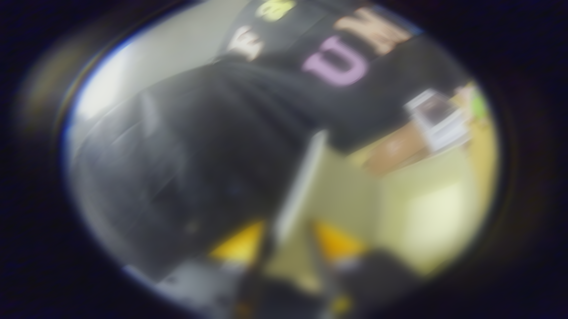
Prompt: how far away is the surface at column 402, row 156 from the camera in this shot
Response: Maybe 36.9 cm.

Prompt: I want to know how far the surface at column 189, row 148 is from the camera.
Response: About 47.4 cm from the camera.

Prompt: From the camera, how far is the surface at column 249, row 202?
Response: Around 52.1 cm.

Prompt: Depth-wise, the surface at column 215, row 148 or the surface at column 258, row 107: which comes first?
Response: Going with the surface at column 215, row 148.

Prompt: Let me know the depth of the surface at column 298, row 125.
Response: I'd estimate 84.2 cm.

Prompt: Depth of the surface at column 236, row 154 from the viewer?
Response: I'd say 57.4 cm.

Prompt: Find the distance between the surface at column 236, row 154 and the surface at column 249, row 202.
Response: Best guess: 22.7 cm.

